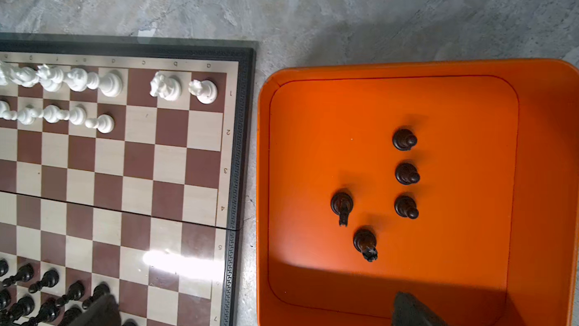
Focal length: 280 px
If the square chessboard at (116, 208) were dragged vertically to the bottom of the photo, would the bottom-left quarter contain it?

Yes.

Which half of the picture (right or left) would you mask so that the part of the orange tray at (484, 258) disappears?

Right.

